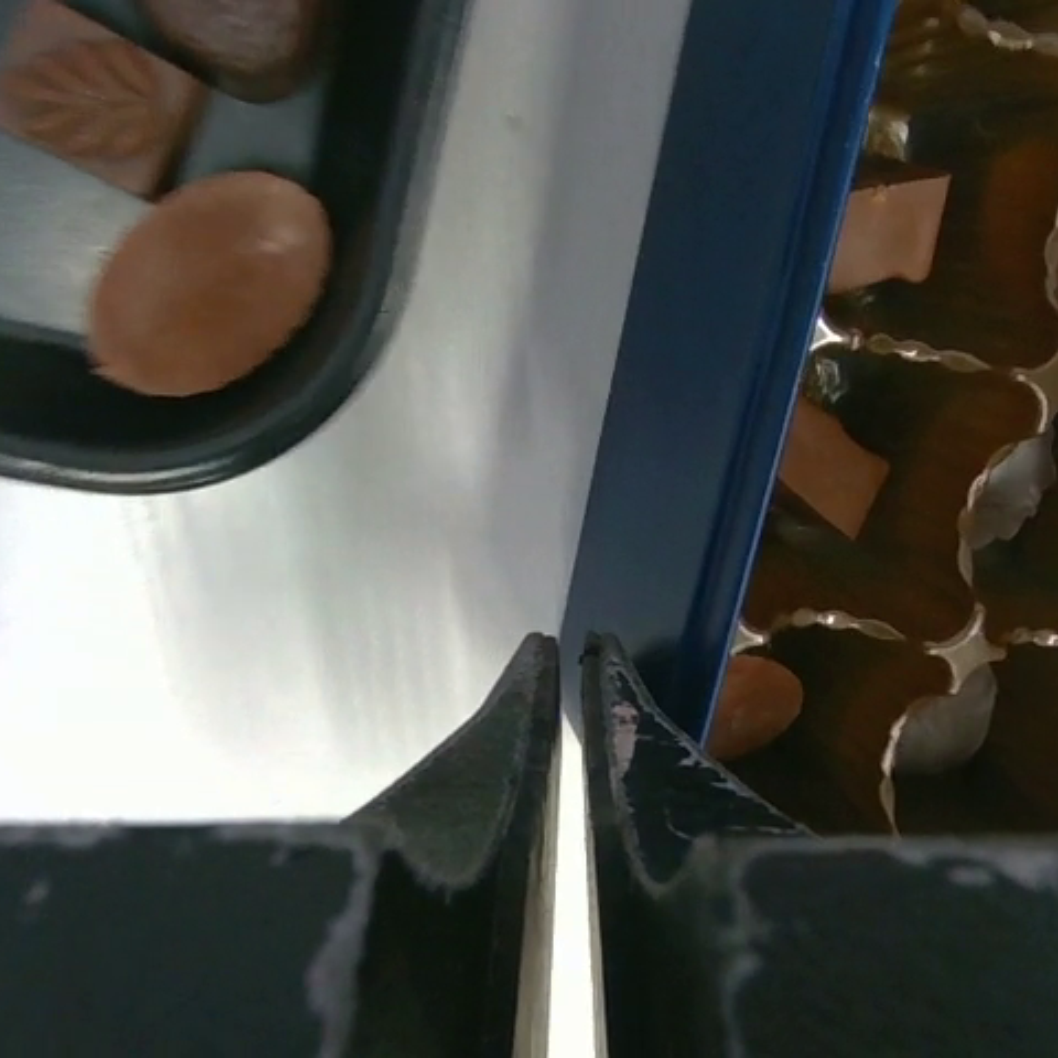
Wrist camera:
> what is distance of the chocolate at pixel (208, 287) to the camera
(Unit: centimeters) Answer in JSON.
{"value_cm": 13.2}
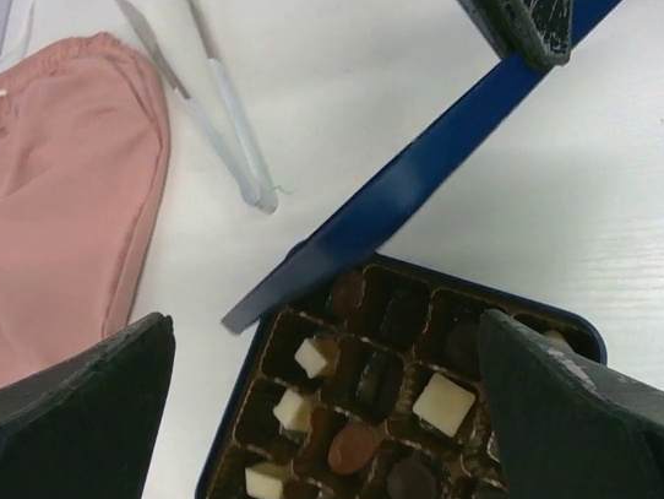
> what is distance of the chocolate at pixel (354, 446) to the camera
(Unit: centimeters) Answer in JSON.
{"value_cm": 30.6}
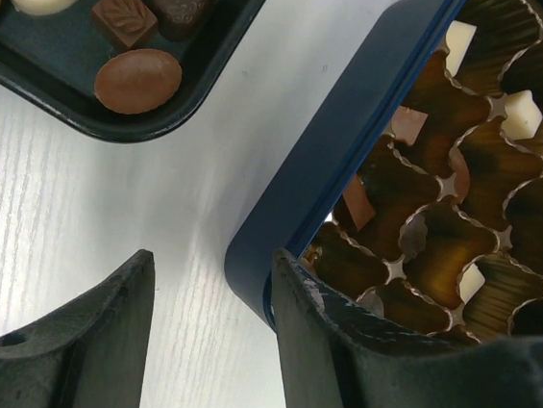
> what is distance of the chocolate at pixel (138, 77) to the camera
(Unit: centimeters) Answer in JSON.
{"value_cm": 16.9}
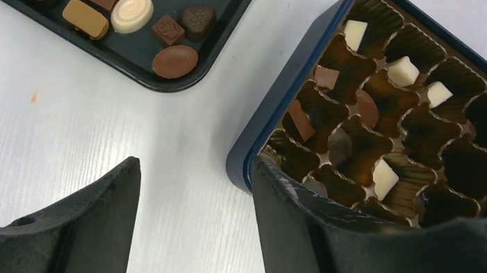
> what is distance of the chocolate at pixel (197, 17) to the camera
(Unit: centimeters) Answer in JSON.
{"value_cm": 24.0}
